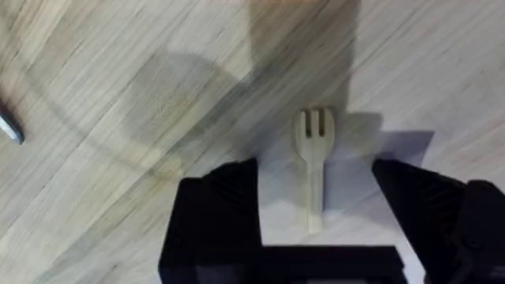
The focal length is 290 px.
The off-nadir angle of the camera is 32°.
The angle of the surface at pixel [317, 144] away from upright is 85°.
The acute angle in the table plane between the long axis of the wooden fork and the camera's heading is 1°.
